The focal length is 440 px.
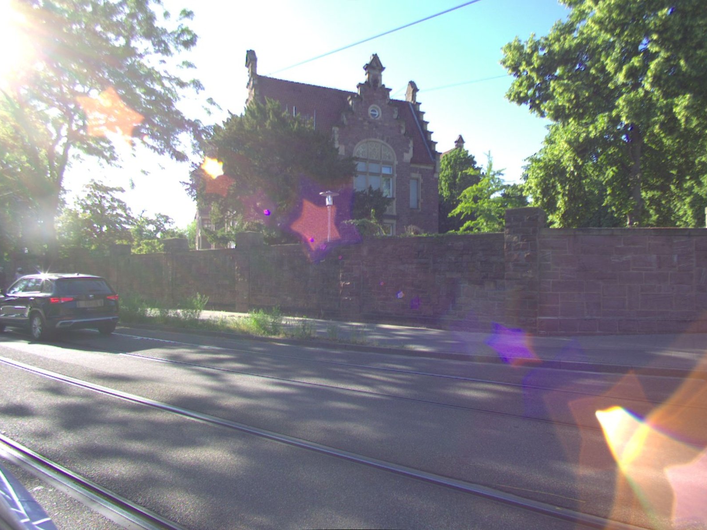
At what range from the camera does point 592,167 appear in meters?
19.9

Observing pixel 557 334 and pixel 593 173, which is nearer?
pixel 557 334

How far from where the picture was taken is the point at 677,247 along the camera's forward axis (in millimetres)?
9401

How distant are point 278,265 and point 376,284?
12.9 ft

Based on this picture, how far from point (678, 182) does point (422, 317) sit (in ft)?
43.8

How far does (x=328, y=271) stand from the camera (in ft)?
43.3

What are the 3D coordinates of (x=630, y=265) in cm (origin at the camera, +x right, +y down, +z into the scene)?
(595, 1, 944)

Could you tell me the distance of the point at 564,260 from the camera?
9.47 m

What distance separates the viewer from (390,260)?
11.9 meters

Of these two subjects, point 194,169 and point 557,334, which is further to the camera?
point 194,169

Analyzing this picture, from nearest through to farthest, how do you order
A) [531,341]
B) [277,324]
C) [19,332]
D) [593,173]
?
[531,341]
[277,324]
[19,332]
[593,173]

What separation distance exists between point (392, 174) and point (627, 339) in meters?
27.5

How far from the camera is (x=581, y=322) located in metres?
9.35

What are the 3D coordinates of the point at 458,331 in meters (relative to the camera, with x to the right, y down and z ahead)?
(2.53, 1.56, 10.57)

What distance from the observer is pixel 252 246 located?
15449 mm

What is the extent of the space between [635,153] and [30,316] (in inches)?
784

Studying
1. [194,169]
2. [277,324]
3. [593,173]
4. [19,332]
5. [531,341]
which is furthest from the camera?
[194,169]

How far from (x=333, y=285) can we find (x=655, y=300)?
795cm

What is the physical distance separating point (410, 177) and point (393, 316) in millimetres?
29403

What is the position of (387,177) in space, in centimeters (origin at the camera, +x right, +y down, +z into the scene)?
(267, -665, 3453)

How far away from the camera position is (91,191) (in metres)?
46.4

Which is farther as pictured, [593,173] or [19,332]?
[593,173]

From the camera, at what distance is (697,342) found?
8.23m
